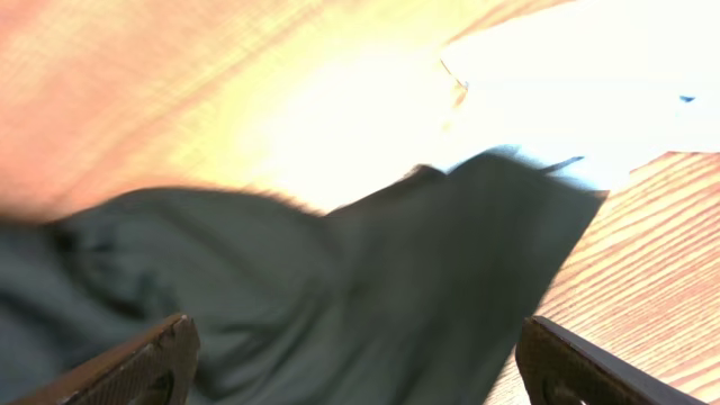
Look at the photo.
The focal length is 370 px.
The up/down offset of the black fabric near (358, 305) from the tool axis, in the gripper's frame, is 12 cm down.
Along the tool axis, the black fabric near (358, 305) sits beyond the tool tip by 16 cm.
